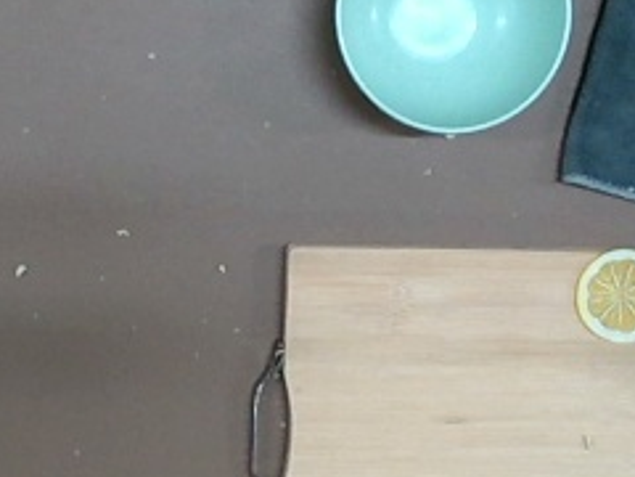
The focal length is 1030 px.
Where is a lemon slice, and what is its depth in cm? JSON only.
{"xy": [617, 295], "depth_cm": 62.9}
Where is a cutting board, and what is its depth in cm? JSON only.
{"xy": [453, 393], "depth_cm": 63.0}
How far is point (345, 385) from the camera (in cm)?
62.7
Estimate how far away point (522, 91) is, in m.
0.584
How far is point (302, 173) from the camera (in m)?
0.627
